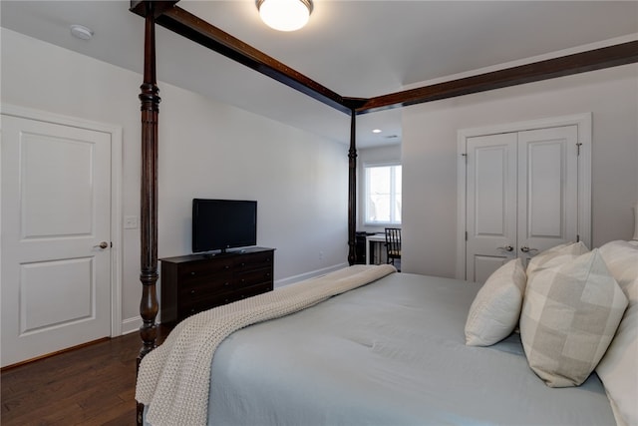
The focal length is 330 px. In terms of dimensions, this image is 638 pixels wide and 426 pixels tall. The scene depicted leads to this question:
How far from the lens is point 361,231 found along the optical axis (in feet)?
22.2

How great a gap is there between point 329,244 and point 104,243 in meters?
3.87

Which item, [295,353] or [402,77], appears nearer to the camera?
[295,353]

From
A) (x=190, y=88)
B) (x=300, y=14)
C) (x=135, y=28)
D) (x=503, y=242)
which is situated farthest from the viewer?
(x=190, y=88)

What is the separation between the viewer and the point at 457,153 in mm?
3285

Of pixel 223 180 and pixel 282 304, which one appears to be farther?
pixel 223 180

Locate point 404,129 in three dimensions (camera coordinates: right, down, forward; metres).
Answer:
(0.93, -0.92, 3.58)

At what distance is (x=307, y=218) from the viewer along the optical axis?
562cm

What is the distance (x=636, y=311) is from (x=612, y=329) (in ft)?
0.27

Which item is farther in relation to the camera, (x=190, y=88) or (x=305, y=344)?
(x=190, y=88)

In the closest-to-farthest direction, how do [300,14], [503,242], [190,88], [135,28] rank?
[300,14] → [135,28] → [503,242] → [190,88]

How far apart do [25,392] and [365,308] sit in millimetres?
2335

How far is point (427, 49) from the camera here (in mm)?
2719

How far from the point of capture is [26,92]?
8.51ft

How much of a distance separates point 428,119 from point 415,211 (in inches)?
38.4

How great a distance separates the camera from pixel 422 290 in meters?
2.07

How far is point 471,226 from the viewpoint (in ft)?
10.5

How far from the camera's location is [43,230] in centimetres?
269

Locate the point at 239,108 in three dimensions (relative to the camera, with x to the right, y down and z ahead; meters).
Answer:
(-1.06, -1.39, 4.36)

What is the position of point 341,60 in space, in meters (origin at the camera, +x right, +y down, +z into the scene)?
(0.20, -1.36, 2.91)

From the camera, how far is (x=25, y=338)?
2578mm

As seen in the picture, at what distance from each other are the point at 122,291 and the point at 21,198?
1144mm

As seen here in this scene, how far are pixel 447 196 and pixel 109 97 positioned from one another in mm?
3424
